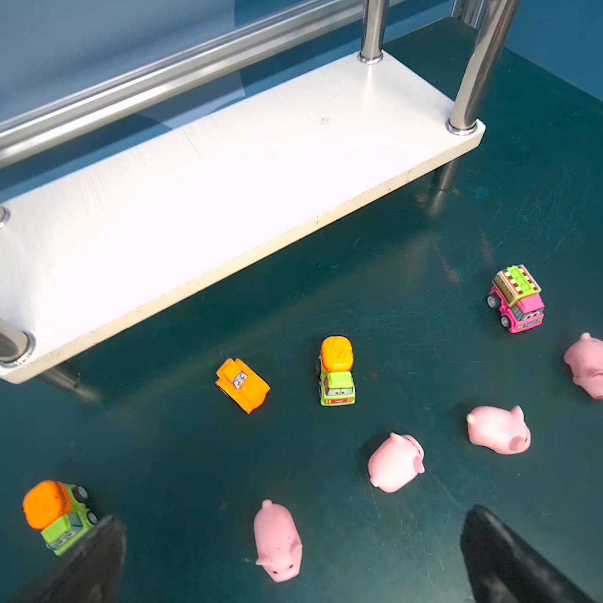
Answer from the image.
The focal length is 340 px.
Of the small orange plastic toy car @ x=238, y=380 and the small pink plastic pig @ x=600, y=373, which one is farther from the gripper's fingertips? The small pink plastic pig.
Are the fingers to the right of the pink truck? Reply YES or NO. NO.
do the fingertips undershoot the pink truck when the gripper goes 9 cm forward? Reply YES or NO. YES.
